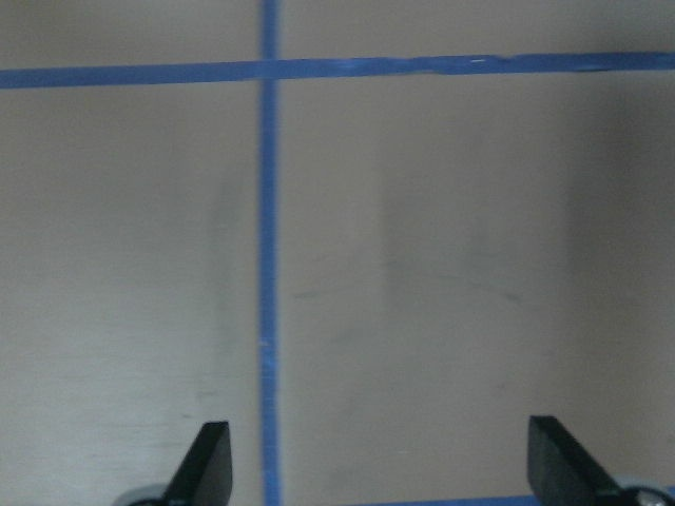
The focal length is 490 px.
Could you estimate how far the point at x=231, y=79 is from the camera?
254 mm
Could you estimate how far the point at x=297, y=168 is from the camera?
257 mm
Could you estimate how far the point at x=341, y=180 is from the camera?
257 mm
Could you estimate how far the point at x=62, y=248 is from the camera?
255 mm
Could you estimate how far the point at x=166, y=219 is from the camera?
256 mm
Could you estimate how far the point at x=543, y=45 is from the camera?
257 mm
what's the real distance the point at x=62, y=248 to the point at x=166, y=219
56 mm
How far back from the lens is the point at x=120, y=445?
259 mm
